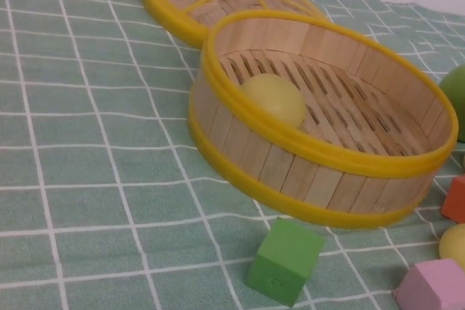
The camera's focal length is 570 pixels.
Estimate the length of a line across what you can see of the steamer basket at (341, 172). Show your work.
Physical size ~ 19.6 cm
Edge pixels: (201, 63), (432, 179)
Apparent size = sqrt((432 - 201)**2 + (179 - 63)**2) = 258 px
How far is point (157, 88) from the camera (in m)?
0.482
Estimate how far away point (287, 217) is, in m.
0.414
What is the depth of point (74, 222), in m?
0.345
